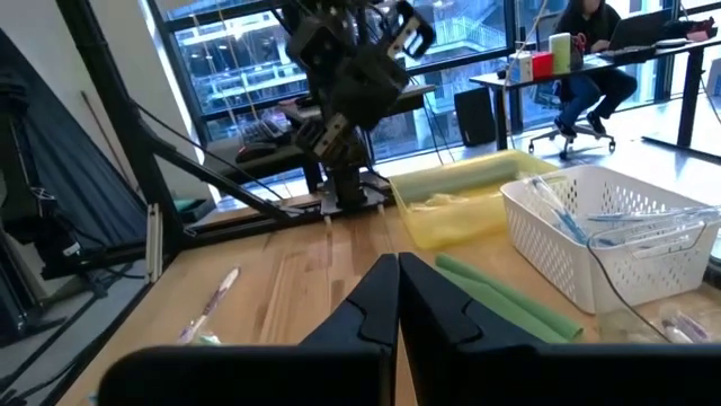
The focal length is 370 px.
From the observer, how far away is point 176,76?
10.627 feet

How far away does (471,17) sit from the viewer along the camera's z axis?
3378 millimetres

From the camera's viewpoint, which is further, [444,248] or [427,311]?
[444,248]

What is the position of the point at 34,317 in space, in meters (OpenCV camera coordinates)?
(-2.020, 0.697, 2.190)

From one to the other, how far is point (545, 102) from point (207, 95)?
3181 millimetres

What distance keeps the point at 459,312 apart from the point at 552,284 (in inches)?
16.22

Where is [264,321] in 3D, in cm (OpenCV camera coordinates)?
(-13.2, 15.3, 46.5)

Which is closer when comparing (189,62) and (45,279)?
(45,279)

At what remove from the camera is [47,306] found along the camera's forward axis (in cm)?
232.0

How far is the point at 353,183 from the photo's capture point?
0.714 meters

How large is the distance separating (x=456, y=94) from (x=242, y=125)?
206.2cm

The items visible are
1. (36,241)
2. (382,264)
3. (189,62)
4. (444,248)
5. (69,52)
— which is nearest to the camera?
(382,264)

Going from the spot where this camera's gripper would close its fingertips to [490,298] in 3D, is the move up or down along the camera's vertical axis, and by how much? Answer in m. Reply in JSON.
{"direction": "down", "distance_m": 0.086}

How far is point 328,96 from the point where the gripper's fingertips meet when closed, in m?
0.280

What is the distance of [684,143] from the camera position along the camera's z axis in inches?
105.63

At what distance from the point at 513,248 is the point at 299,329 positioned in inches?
12.00

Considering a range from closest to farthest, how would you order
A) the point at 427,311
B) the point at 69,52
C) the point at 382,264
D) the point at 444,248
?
the point at 427,311, the point at 382,264, the point at 444,248, the point at 69,52

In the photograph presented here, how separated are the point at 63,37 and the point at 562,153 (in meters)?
4.122

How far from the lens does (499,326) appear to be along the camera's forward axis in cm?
6.3

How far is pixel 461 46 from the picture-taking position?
345.2 centimetres

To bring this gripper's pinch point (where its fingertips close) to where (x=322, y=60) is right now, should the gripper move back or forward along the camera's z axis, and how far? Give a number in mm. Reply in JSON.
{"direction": "forward", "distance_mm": 262}

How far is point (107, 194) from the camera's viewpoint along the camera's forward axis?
2.764m

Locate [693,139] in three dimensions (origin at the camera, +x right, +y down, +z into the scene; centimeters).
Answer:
(243.6, -47.1, 270.6)

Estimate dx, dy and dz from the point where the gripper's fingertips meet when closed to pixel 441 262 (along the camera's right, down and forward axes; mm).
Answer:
(87, 61, 378)

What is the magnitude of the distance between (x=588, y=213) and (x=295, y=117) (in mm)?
921

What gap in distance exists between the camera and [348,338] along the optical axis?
0.058 meters
